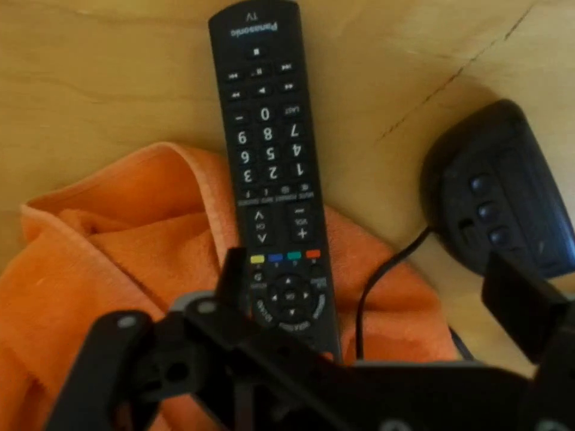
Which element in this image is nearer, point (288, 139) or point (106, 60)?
point (288, 139)

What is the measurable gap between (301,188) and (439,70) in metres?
0.103

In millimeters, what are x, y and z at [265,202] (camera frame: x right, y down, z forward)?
(-12, -7, 238)

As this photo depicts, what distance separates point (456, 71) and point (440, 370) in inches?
7.85

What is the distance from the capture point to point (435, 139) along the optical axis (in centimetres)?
26.0

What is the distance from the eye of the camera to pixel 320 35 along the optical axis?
24.9 cm

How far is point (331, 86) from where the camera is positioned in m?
0.257

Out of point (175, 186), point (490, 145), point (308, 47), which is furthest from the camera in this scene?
point (175, 186)

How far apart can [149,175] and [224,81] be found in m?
0.087

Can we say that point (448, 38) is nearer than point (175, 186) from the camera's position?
Yes

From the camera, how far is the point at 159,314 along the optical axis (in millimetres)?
255

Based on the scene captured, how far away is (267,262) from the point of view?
9.53 inches

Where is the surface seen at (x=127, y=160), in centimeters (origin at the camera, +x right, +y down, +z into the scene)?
(-10.2, -3.5, 28.1)

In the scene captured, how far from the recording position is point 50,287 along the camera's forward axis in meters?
0.239

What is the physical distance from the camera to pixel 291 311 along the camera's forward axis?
0.243 m

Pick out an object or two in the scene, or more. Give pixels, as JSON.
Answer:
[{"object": "thin black cable", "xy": [368, 288]}]

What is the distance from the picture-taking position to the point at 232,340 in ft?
0.318

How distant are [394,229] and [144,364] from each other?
8.07 inches
